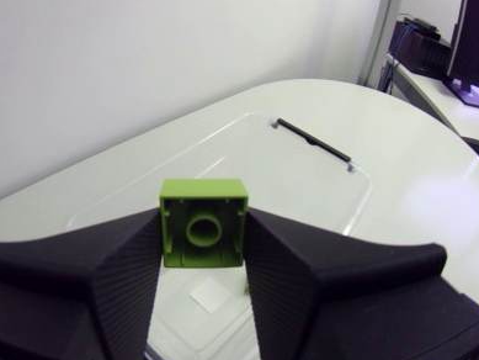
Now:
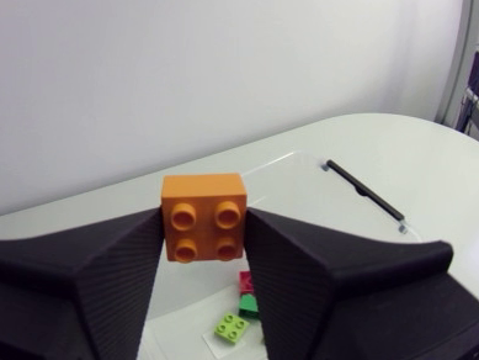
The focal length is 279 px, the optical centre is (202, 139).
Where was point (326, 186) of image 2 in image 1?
[278, 141]
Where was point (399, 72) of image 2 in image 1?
[321, 40]
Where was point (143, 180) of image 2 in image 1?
[95, 160]
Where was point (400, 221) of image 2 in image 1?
[348, 162]
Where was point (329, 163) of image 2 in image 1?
[279, 121]
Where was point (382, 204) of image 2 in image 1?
[331, 150]
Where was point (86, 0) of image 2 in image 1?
out of view
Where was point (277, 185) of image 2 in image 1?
[235, 144]
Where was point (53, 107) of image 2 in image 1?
[4, 97]
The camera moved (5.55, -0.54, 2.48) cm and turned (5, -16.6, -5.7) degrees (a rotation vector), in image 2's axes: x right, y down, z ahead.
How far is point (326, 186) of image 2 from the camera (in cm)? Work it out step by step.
In image 1: (278, 141)
Lens distortion: too large to triangulate
Estimated depth ≈ 28.5 cm
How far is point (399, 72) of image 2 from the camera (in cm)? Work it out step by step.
In image 1: (321, 40)
Lens distortion: too large to triangulate
Estimated depth ≈ 78.6 cm
